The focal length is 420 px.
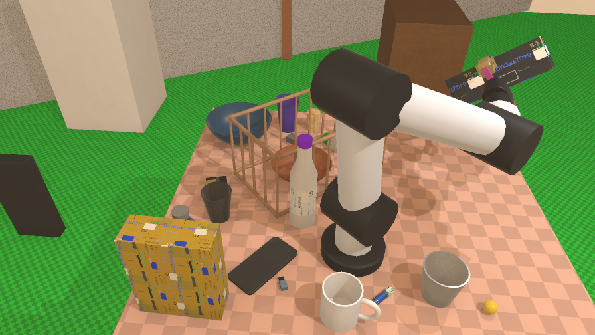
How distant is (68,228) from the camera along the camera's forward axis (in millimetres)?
2074

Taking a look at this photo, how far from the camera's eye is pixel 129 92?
2559 millimetres

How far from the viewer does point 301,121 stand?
1.317 m

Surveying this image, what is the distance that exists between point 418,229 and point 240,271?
41.7 centimetres

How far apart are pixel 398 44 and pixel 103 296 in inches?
69.09

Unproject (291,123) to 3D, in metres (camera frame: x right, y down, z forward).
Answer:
(-0.019, -0.131, 1.241)

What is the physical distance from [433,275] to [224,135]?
634mm

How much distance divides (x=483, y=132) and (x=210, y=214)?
0.590m

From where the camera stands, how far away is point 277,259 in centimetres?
87.5

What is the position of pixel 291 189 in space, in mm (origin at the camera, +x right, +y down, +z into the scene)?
(-14, 48, 905)

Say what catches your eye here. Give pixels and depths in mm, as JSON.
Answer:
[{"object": "box", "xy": [174, 266], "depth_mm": 683}, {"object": "phone", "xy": [262, 265], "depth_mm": 862}, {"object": "cup", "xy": [445, 274], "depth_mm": 828}, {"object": "mug", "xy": [344, 294], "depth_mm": 803}]

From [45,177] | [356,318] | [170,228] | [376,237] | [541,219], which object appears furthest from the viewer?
[45,177]

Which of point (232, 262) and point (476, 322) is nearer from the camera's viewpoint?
point (476, 322)

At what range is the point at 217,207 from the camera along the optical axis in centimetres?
92.1

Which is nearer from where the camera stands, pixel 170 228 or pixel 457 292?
pixel 170 228

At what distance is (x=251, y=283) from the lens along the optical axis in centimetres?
82.7

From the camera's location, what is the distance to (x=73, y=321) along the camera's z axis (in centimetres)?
168.5

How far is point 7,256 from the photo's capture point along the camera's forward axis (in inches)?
76.13
